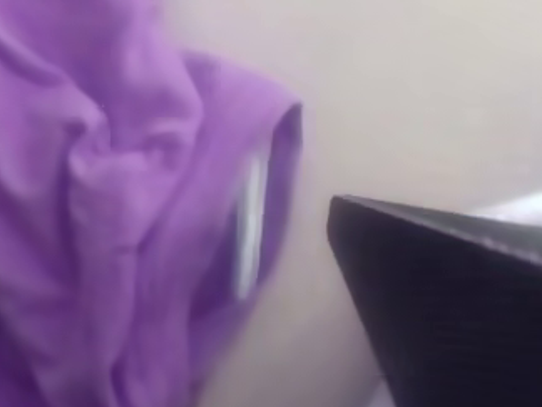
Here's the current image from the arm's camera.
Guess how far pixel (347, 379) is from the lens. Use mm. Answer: That's 206 mm.
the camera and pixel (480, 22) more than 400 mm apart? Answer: No
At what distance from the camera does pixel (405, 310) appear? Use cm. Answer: Around 9.0 cm.
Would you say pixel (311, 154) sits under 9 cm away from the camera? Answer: No
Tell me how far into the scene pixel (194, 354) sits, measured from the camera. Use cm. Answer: It's roughly 19.2 cm from the lens.
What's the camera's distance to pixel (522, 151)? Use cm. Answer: About 19.2 cm.
